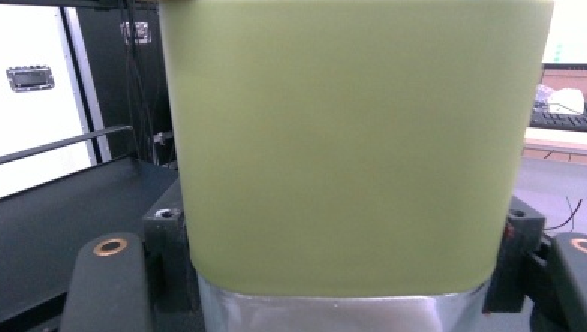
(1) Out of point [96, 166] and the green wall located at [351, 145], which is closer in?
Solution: the green wall located at [351, 145]
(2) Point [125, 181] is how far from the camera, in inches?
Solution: 10.7 in
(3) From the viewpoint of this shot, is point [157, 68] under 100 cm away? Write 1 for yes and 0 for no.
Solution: 0
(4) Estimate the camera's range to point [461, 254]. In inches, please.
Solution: 2.4 in
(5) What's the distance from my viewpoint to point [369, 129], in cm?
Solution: 5.3 cm
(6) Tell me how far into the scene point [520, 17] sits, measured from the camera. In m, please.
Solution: 0.047 m
